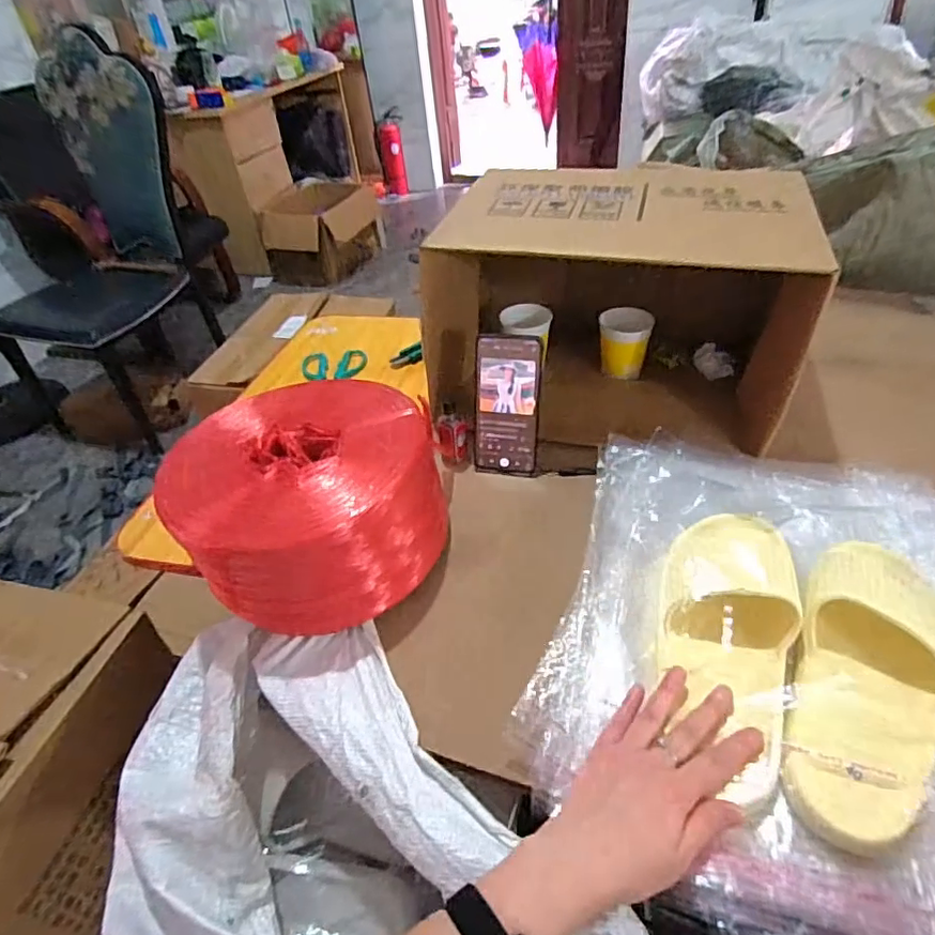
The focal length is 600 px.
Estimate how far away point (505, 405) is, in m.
0.689
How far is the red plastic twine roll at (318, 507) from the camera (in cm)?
62.4
